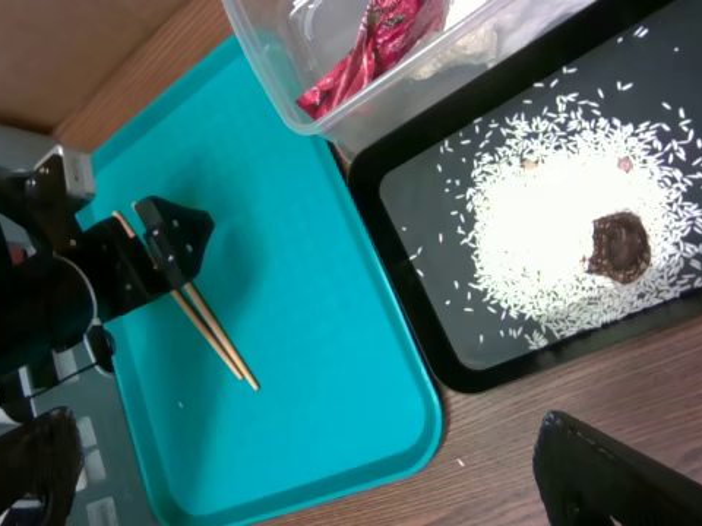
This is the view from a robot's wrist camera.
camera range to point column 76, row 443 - 9.2cm
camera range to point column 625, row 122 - 32.1cm
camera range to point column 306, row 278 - 40.5cm
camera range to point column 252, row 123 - 44.0cm
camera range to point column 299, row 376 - 40.1cm
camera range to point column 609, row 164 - 32.2cm
